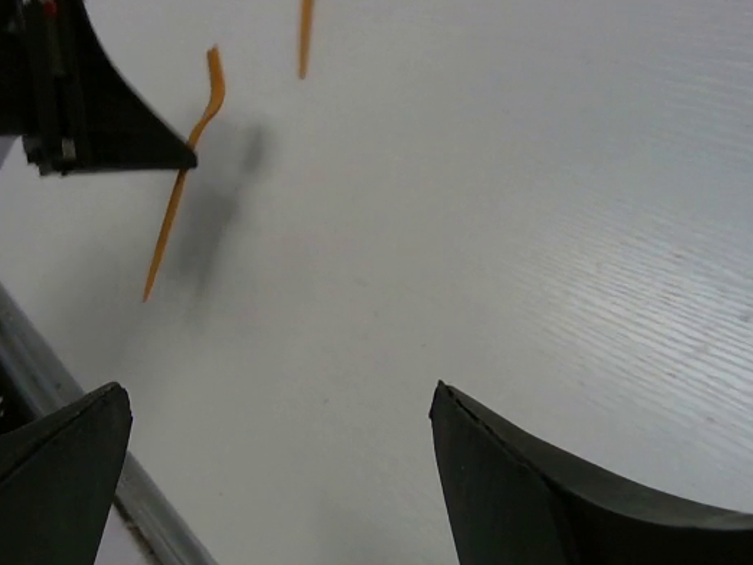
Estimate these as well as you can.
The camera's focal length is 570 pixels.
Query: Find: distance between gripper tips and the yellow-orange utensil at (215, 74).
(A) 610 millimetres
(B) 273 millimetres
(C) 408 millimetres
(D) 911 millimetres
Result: (C) 408 millimetres
